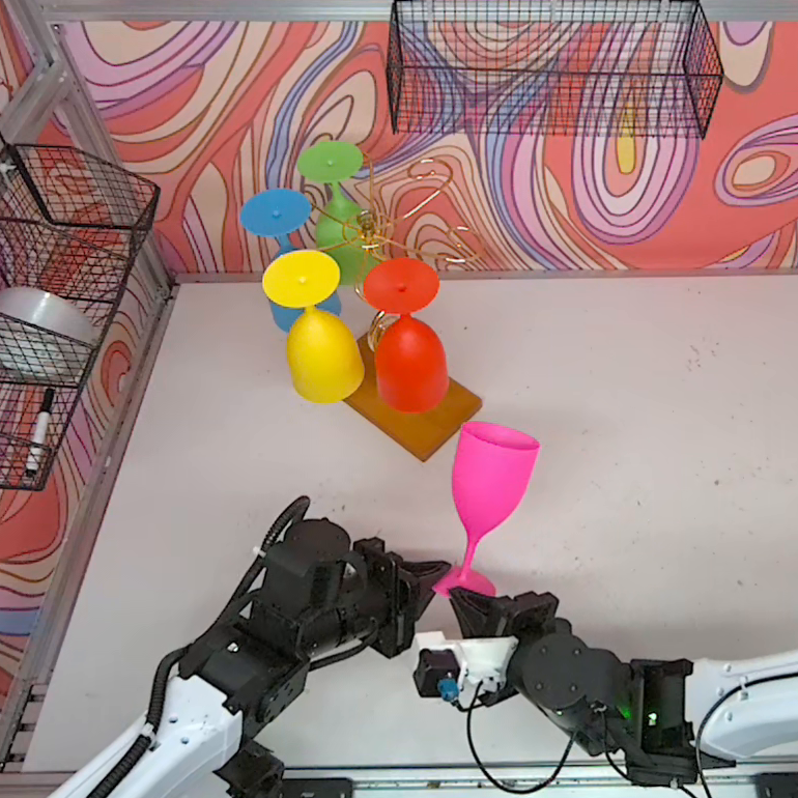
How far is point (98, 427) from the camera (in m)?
1.082
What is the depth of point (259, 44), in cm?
98.3
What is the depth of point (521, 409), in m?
1.080
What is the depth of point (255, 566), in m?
0.632
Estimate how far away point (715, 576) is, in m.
0.921
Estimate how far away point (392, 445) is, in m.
1.034
